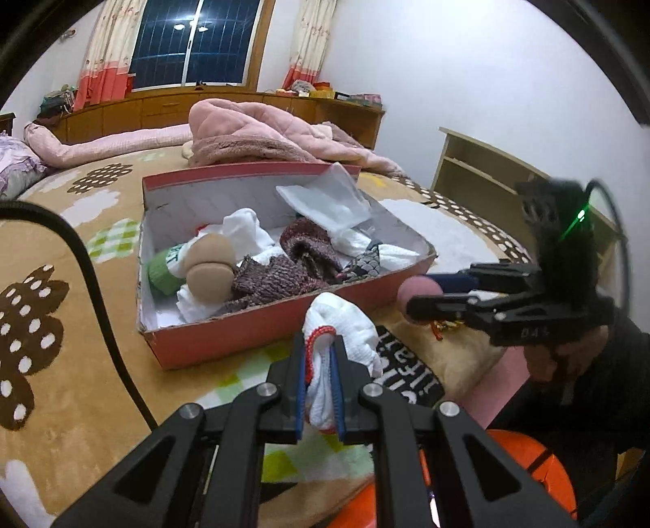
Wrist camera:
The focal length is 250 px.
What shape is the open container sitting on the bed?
Rectangular

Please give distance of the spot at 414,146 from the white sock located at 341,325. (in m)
about 1.954 metres

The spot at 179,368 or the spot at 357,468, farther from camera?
the spot at 179,368

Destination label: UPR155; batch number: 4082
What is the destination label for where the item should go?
The destination label is UPR155.

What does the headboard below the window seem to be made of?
Wood

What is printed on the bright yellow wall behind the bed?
The wall is plain white, not yellow.

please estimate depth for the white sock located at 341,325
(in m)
about 0.129 metres

